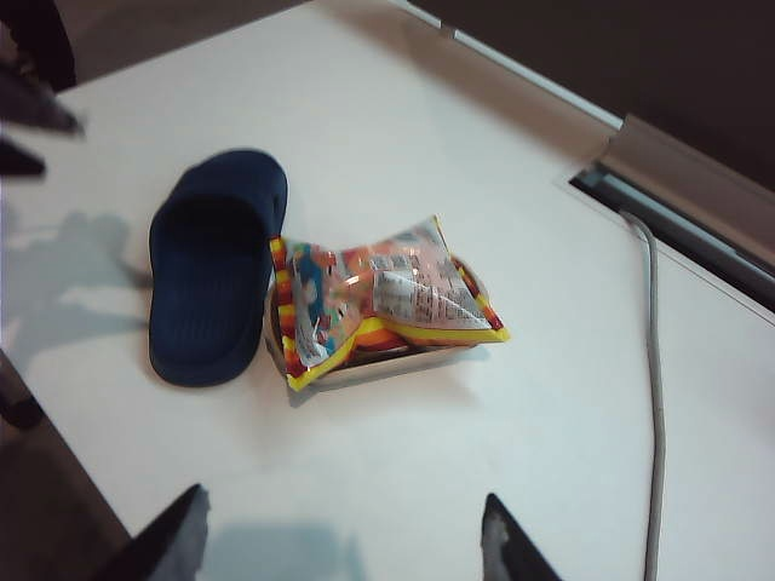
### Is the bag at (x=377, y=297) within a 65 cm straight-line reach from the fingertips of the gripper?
Yes

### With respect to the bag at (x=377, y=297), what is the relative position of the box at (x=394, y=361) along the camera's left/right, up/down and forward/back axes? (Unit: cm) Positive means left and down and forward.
-1.3, +5.1, +2.1

